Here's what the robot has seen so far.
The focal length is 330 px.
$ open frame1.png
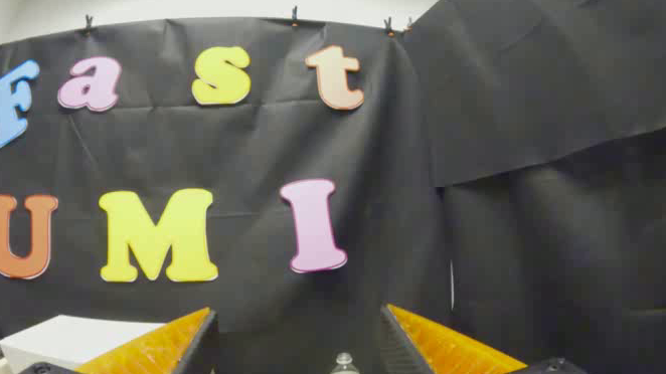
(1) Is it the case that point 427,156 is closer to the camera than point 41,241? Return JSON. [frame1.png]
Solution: {"value": false}
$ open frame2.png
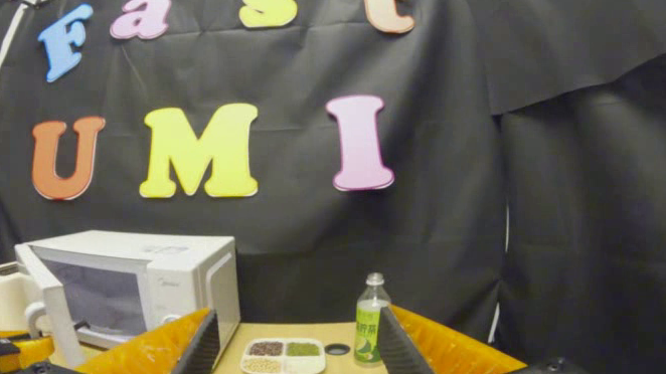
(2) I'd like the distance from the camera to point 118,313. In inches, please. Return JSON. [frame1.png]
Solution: {"value_in": 26.9}
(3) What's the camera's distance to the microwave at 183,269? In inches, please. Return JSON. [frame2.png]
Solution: {"value_in": 16.3}
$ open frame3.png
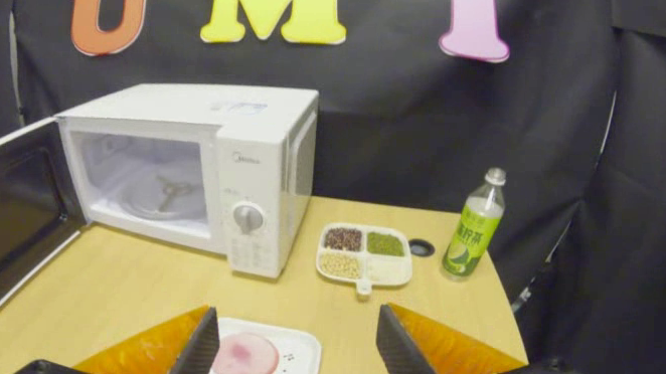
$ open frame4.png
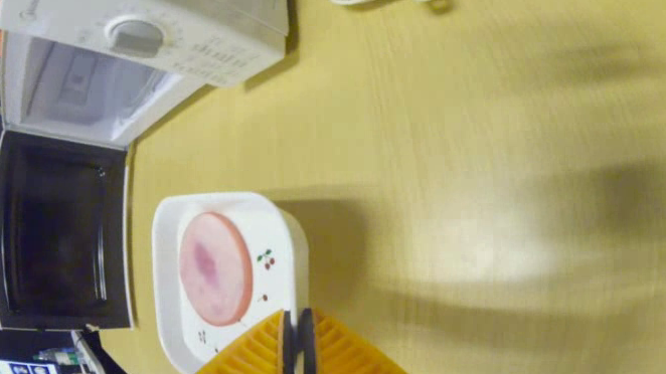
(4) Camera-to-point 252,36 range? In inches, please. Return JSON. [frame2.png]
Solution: {"value_in": 33.7}
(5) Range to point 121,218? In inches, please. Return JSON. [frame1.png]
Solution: {"value_in": 29.6}
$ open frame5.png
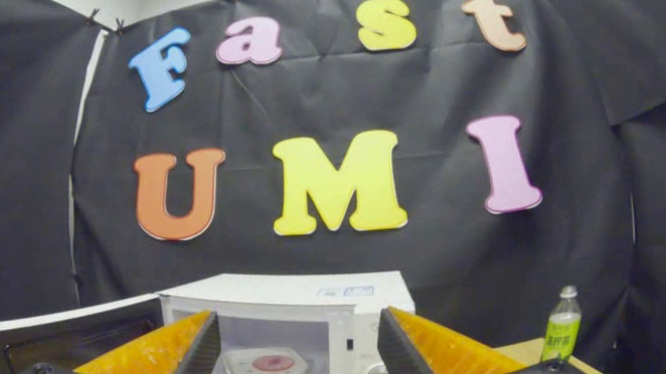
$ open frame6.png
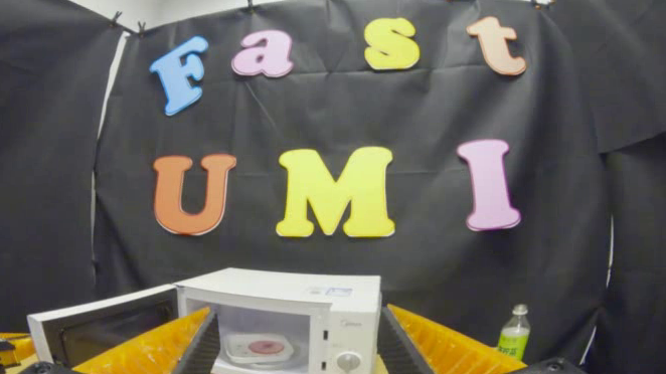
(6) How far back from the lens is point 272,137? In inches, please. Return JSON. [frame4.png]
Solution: {"value_in": 10.3}
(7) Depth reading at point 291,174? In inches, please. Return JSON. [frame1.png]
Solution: {"value_in": 36.7}
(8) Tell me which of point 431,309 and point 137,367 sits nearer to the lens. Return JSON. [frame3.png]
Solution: {"value": "point 137,367"}
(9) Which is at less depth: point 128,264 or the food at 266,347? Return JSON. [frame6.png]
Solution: {"value": "food at 266,347"}
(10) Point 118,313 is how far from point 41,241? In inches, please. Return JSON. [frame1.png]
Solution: {"value_in": 13.3}
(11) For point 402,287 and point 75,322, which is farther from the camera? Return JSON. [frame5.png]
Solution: {"value": "point 402,287"}
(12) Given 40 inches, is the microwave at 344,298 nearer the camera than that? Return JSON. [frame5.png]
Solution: {"value": true}
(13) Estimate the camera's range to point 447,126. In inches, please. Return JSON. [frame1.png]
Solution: {"value_in": 38.7}
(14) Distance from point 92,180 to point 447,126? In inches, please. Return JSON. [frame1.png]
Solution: {"value_in": 43.8}
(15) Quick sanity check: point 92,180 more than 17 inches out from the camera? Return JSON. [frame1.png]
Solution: {"value": true}
